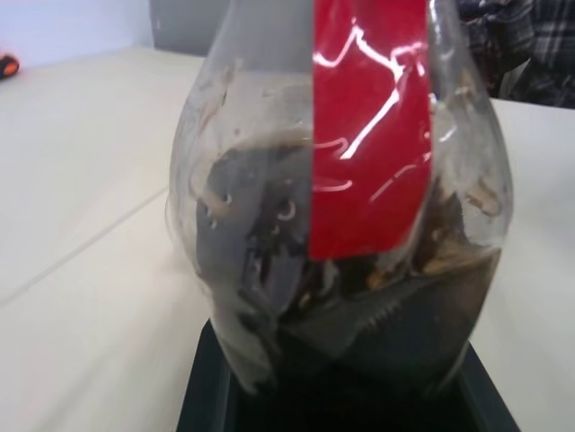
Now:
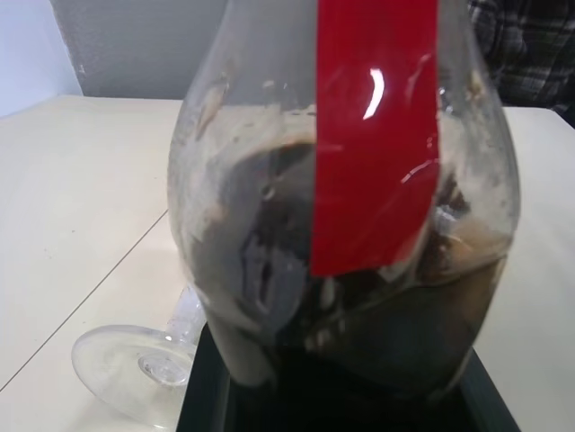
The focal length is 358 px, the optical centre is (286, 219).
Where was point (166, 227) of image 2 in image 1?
hidden
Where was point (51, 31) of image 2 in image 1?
out of view
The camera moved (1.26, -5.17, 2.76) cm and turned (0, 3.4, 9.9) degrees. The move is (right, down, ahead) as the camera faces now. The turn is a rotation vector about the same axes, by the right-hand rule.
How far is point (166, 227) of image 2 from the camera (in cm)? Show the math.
Match in image 1: hidden, so can't triangulate
Depth ≈ 30.2 cm
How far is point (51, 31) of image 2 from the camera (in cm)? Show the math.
Match in image 1: out of view, so can't triangulate
Depth ≈ 63.8 cm
